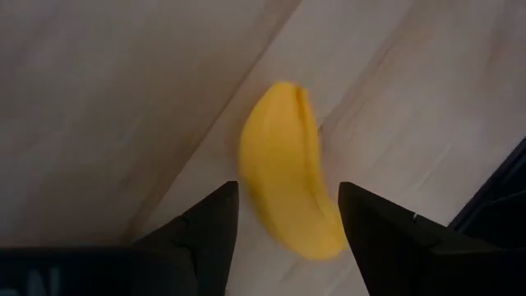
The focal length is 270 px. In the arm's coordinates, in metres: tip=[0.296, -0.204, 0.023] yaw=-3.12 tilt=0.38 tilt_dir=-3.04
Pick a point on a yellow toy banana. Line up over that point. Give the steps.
Yellow toy banana: at (287, 185)
Spot straight below the gripper: (288, 196)
Offset right in the image ≈ -0.001 m
Offset up in the image ≈ 0.004 m
Image right, in the arm's axes = (cos(yaw), sin(yaw)) = (cos(-3.12), sin(-3.12)) = (-1.000, -0.022)
Image up, in the arm's axes = (-sin(yaw), cos(yaw)) = (0.022, -1.000)
Move = offset right · image right + offset up · image up = -0.001 · (-1.000, -0.022) + 0.004 · (0.022, -1.000) = (0.001, -0.004) m
Target = tip + move = (0.296, -0.204) + (0.001, -0.004) = (0.297, -0.208) m
Length of the move = √(0.001² + (-0.004)²) = 0.004 m
Already lined up (within 0.02 m)? 0.004 < 0.02, so yes
